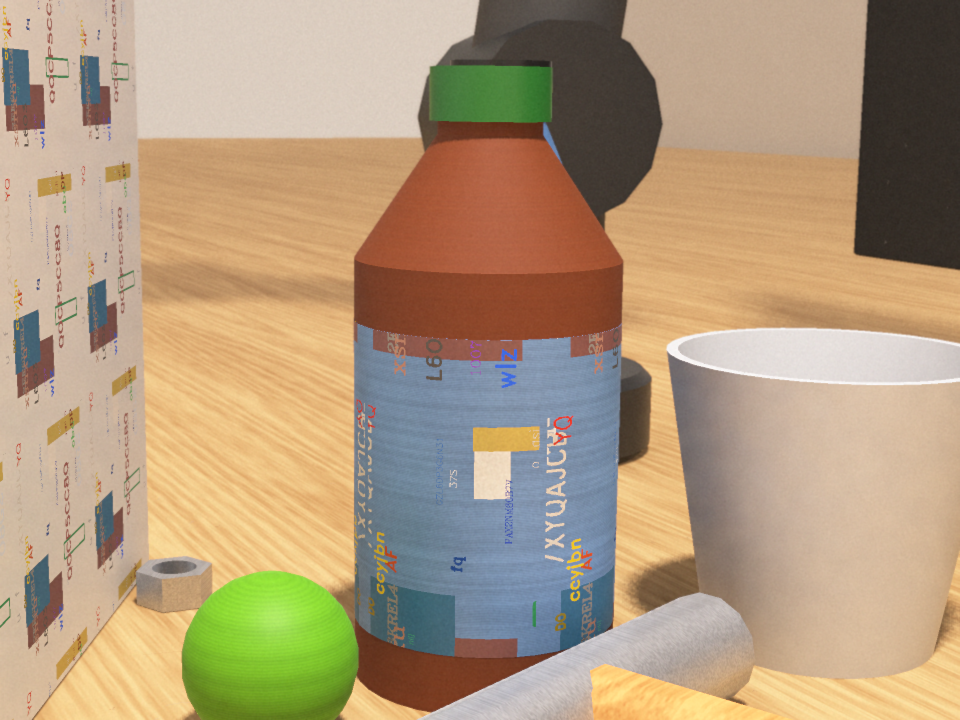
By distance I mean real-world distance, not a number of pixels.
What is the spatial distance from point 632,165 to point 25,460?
30.7 cm

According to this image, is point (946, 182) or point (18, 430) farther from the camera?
point (946, 182)

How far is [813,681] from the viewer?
0.384 m

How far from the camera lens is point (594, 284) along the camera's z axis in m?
0.352

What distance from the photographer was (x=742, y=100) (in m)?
4.165

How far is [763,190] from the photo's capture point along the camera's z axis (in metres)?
2.437

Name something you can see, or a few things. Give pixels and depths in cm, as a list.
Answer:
- nut [174, 584]: 42.8 cm
- ball [270, 651]: 32.1 cm

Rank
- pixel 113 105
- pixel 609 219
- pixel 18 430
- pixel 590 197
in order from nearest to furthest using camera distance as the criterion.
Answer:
pixel 18 430 < pixel 113 105 < pixel 590 197 < pixel 609 219

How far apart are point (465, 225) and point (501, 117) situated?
0.028 metres

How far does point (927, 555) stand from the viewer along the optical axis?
0.380m

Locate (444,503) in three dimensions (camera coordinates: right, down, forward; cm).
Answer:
(-0.8, 3.4, 35.1)

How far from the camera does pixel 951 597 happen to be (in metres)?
0.450

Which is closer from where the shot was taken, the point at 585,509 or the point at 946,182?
the point at 585,509

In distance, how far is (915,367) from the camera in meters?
0.429

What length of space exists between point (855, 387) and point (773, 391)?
2.0 cm

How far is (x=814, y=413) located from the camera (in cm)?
36.4

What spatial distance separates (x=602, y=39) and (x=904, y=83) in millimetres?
132

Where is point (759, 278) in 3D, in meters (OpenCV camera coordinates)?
(0.232, -0.068, 1.243)
